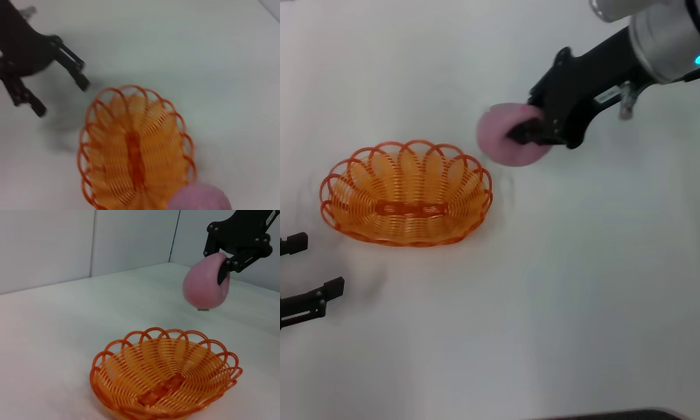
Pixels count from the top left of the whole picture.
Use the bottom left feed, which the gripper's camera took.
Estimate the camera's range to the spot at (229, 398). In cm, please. 29.0 cm
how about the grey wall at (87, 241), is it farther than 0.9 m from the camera no
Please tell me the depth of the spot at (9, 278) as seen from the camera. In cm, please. 44.8 cm
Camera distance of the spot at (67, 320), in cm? 39.7 cm
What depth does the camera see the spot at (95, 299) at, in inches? 19.3 in
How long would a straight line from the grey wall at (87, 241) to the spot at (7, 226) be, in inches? 6.7 in
